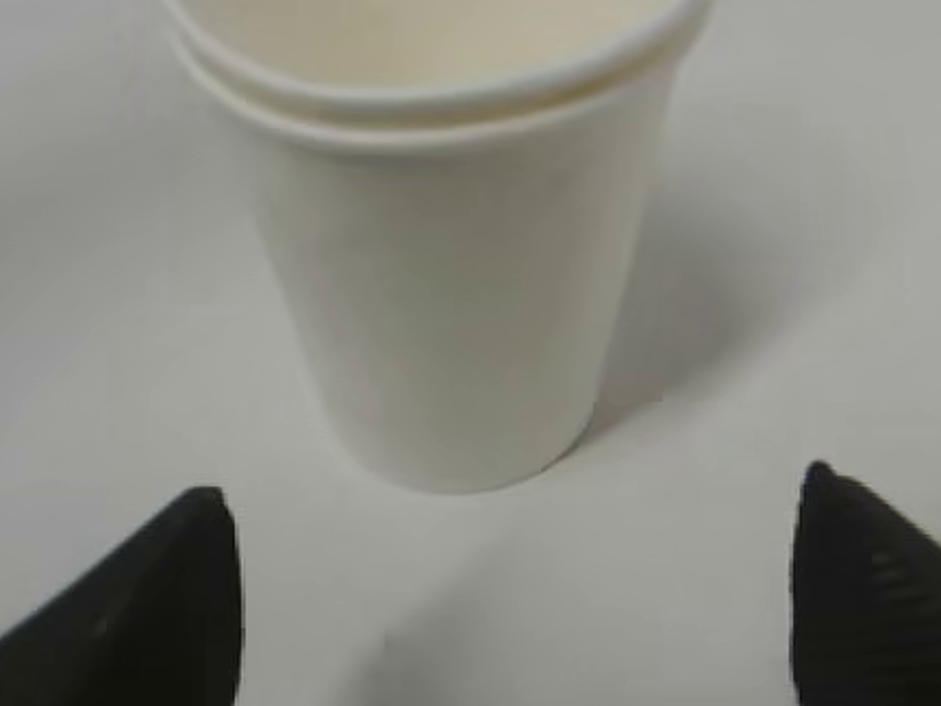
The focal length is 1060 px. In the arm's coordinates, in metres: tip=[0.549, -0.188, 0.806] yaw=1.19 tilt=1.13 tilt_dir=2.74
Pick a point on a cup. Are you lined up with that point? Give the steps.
Cup: pixel (409, 177)
Spot straight below the gripper: (501, 693)
Gap right in the image ≈ -0.013 m
Gap up in the image ≈ 0.037 m
Image right, in the arm's axes = (cos(yaw), sin(yaw)) = (cos(1.19), sin(1.19)) = (0.372, 0.928)
Image up, in the arm's axes = (-sin(yaw), cos(yaw)) = (-0.928, 0.372)
Move = gap right · image right + gap up · image up = -0.013 · (0.372, 0.928) + 0.037 · (-0.928, 0.372) = (-0.039, 0.002) m
New position = tip + move = (0.549, -0.188) + (-0.039, 0.002) = (0.510, -0.186) m
Distance to move = √((-0.039)² + 0.002²) = 0.039 m
Lined up (within 0.02 m)? 0.039 ≥ 0.02, so no
